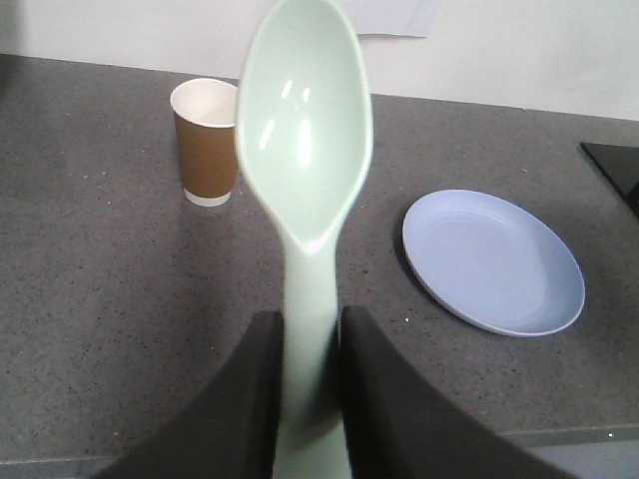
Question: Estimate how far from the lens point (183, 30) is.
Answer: 29.7 in.

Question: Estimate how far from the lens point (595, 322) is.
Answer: 23.2 in.

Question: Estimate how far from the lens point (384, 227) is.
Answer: 25.0 in.

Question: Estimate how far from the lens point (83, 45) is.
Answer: 29.6 in.

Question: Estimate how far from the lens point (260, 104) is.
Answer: 5.4 in.

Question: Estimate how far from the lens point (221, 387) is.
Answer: 3.2 in.

